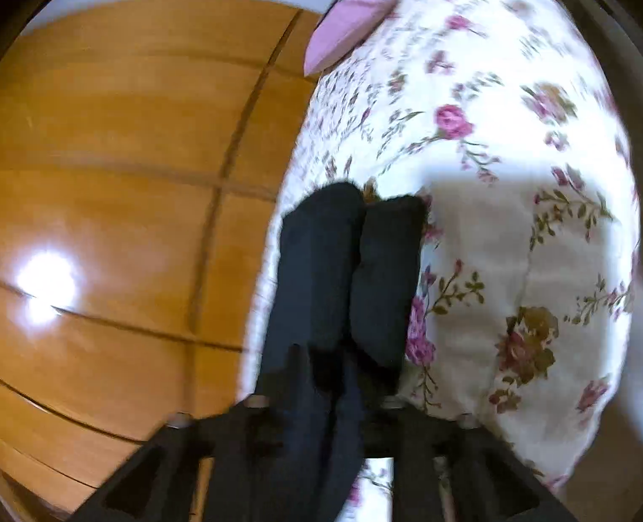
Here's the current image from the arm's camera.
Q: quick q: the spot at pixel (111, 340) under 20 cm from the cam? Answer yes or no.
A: No.
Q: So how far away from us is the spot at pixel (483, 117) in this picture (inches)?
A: Approximately 3.7 in.
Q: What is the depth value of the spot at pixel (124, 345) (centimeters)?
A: Close to 48.1 cm.
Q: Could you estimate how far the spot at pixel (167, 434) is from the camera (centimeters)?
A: Depth: 5.7 cm.
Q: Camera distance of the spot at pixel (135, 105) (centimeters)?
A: I'd say 44.5 cm.
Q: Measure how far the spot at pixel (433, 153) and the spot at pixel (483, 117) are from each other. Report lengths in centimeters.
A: I'd say 3.8 cm.
